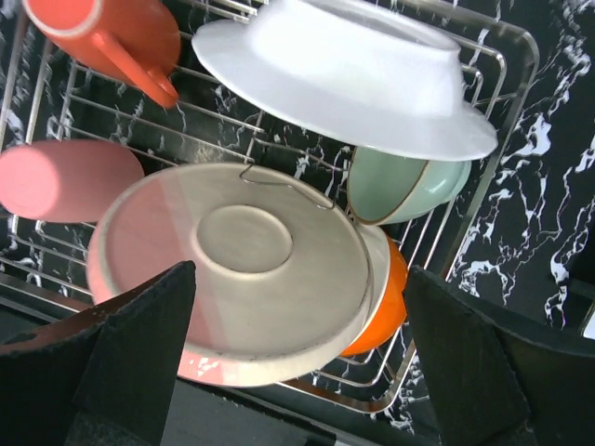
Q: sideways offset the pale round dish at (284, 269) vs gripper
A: left by 1.0 centimeters
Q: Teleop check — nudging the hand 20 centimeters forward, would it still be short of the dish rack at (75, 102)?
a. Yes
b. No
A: a
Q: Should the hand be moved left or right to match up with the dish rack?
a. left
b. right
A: a
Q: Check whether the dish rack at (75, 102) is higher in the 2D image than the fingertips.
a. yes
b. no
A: a
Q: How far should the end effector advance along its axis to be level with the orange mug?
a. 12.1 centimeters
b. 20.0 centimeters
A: b
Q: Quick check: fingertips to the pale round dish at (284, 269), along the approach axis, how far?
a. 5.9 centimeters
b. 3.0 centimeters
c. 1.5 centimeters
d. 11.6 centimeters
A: a
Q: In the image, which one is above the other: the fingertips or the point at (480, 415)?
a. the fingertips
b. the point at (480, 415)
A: a
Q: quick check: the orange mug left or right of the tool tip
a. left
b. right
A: a
